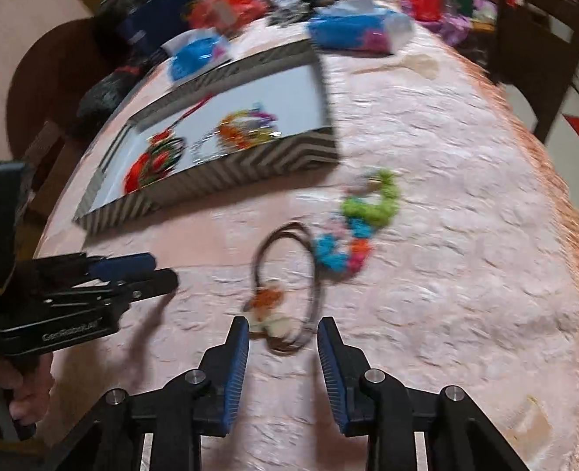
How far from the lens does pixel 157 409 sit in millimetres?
57

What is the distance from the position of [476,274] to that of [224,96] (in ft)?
1.200

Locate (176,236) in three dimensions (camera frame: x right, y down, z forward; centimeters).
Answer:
(-9.9, 0.0, 22.3)

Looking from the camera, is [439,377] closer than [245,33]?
Yes

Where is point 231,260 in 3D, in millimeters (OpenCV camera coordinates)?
(-41, 18, 189)

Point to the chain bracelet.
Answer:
(357, 226)

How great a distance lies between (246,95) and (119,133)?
0.226 metres

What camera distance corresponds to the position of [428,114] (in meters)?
0.203

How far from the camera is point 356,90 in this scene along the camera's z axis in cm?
25.2

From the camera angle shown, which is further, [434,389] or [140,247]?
[140,247]

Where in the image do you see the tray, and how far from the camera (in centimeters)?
[231, 164], 20.1 centimeters

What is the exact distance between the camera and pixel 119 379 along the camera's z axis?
16.6cm

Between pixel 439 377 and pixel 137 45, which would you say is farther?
pixel 137 45

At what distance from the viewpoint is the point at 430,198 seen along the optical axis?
6.40 inches

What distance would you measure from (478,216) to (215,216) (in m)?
0.198

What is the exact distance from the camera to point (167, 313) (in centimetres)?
18.4

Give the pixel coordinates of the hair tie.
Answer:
(287, 291)

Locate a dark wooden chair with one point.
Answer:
(538,33)

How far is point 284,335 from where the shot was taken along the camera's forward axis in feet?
0.486

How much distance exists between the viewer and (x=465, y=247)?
138mm

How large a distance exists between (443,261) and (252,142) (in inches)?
7.41
